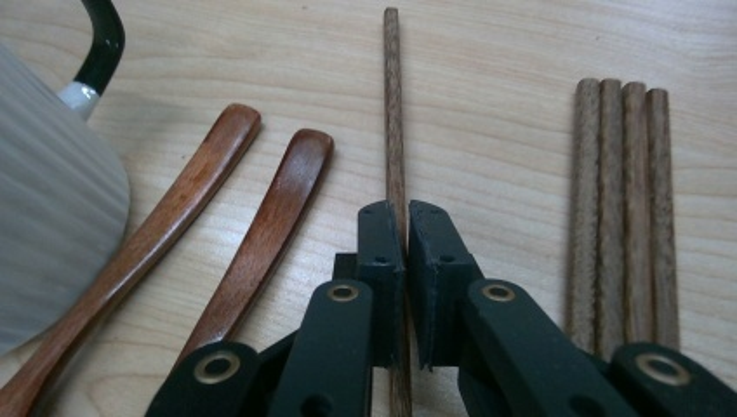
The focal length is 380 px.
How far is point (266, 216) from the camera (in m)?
0.12
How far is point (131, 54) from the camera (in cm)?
17.5
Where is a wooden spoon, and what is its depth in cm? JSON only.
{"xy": [232, 134], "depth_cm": 13.8}
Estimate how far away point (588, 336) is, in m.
0.10
